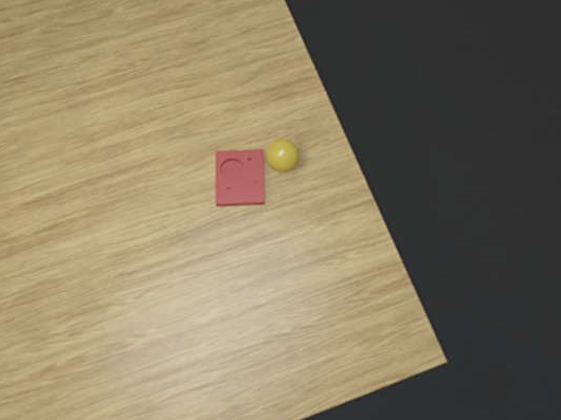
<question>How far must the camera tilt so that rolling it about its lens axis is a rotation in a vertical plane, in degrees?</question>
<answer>70</answer>
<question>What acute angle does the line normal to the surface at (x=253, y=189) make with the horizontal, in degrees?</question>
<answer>89</answer>
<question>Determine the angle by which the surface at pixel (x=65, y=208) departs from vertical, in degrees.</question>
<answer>90</answer>
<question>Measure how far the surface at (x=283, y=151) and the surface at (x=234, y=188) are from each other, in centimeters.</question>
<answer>10.3</answer>
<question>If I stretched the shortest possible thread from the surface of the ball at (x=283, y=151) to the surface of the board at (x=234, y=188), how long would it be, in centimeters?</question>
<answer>0.8</answer>
